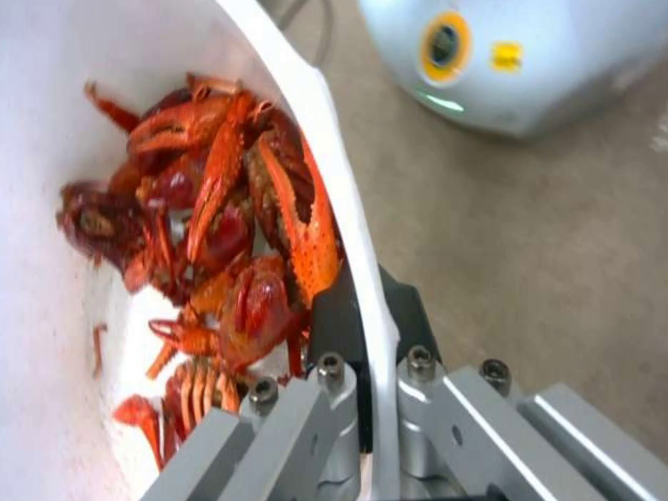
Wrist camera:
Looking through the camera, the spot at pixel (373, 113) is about 90.9 cm away.
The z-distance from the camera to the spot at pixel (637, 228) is 65.6 cm.
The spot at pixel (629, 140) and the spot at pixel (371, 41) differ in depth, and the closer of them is the spot at pixel (629, 140).
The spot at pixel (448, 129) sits 81.8 cm from the camera.
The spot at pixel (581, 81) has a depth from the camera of 51.4 cm.
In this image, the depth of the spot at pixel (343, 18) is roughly 93.8 cm.
